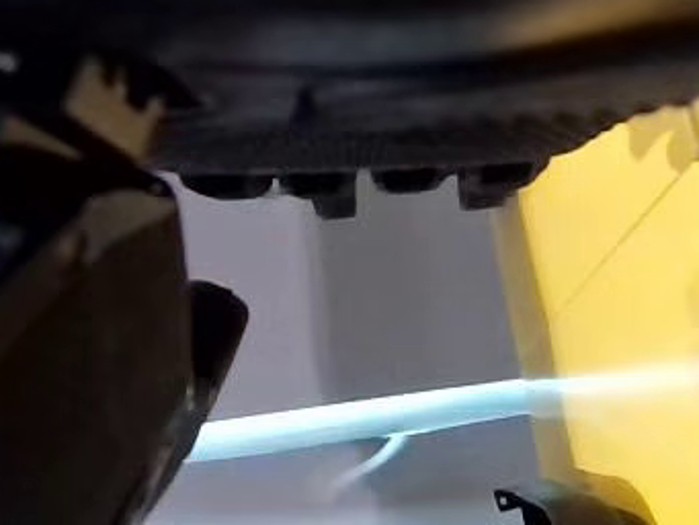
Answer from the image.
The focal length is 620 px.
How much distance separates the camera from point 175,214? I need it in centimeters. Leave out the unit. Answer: 6.9
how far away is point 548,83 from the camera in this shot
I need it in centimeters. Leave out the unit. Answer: 6.1
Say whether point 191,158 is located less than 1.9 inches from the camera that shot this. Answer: No.
